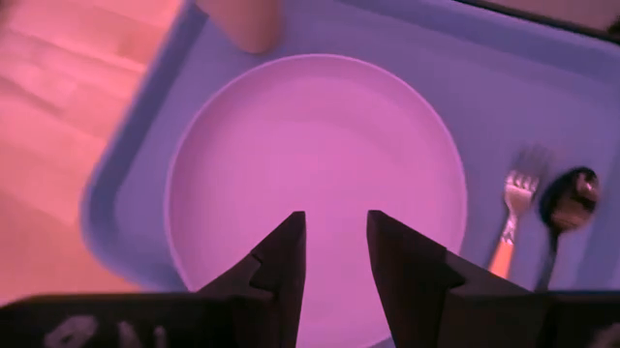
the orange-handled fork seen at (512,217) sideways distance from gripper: 6.4 inches right
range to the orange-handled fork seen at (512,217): 10.4 inches
